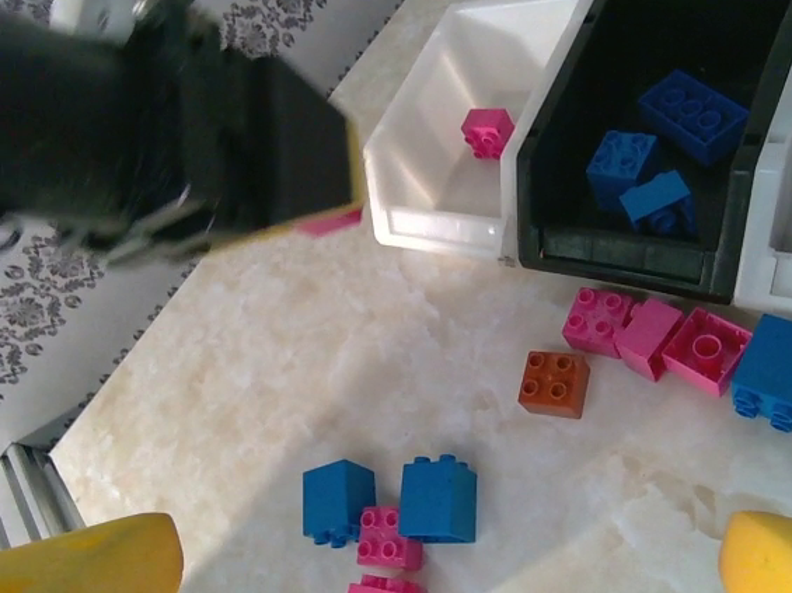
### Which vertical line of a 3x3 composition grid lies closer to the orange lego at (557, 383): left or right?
Right.

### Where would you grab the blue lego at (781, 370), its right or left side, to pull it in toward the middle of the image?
Left.

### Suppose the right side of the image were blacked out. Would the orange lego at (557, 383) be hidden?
Yes.

